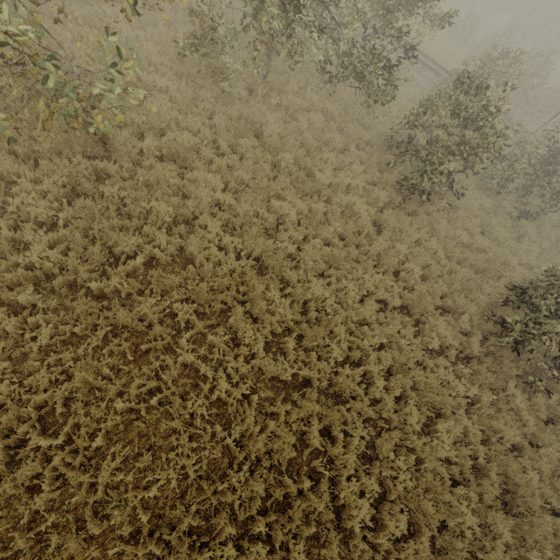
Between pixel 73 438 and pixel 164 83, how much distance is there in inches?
332

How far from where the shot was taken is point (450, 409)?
6648mm

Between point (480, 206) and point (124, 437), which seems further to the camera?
point (480, 206)

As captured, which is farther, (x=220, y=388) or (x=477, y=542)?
(x=477, y=542)

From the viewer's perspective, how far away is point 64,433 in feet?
13.3

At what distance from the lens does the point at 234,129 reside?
815 cm

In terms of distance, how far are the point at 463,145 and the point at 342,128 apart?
430 centimetres

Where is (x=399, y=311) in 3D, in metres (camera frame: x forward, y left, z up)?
(7.81, -3.33, -0.89)

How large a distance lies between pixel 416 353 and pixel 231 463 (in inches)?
197

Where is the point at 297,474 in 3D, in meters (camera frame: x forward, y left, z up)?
(5.06, -0.32, -3.52)

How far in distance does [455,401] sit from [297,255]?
5232 mm

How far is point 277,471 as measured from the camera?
4973 mm

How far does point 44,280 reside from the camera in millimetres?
4969

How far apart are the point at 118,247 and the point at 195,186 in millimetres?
2250

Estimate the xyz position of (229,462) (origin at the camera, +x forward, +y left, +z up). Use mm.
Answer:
(4766, 856, -3105)

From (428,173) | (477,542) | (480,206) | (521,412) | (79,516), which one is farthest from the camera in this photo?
(480,206)

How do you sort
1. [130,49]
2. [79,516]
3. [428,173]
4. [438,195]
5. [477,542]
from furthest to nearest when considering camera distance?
1. [438,195]
2. [428,173]
3. [477,542]
4. [130,49]
5. [79,516]

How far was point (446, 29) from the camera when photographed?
2514 cm

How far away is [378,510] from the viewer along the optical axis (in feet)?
17.3

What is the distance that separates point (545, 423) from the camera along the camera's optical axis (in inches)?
315

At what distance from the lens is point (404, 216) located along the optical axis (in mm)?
8930

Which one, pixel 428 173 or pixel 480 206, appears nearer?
pixel 428 173

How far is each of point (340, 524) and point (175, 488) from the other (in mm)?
2975
